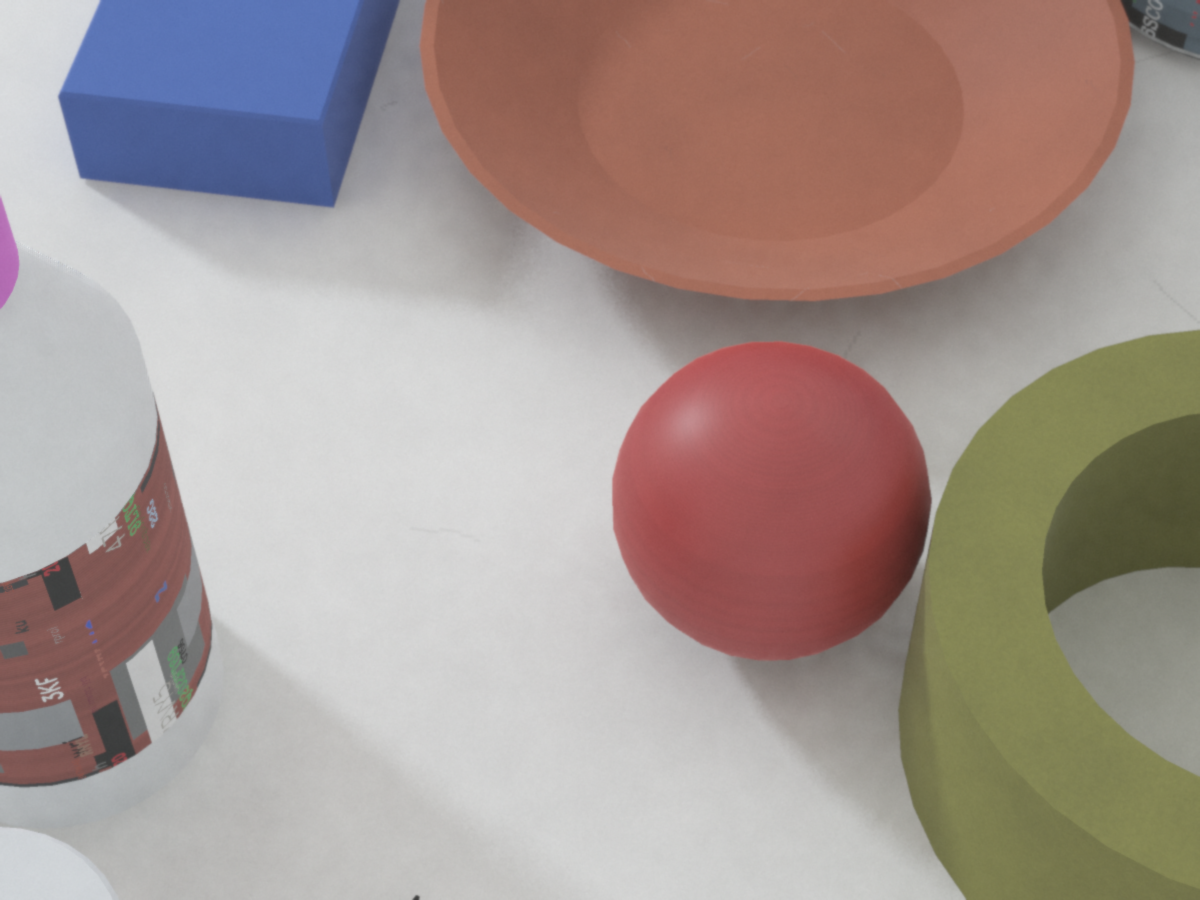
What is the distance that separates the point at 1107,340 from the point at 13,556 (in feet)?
0.764

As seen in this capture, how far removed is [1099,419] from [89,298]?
0.558 ft

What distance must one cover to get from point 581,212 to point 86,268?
4.16 inches

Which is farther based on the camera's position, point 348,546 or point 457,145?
point 457,145

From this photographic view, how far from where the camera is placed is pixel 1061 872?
0.344m

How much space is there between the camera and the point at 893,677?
404mm

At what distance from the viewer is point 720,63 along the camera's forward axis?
49.6 cm

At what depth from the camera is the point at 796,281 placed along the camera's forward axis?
43.6 centimetres

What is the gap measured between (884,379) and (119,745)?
0.557ft

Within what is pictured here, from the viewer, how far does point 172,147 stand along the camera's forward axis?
1.533ft

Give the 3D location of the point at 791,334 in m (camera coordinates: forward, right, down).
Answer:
(0.453, 0.039, -0.024)

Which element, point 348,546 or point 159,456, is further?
point 348,546

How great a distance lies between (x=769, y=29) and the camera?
1.651ft

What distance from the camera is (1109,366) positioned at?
386mm

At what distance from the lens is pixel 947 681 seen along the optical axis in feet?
1.152

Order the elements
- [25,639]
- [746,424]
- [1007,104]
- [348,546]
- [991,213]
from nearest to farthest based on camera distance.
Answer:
1. [25,639]
2. [746,424]
3. [348,546]
4. [991,213]
5. [1007,104]

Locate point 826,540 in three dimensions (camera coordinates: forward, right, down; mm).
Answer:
(366, 38, 15)
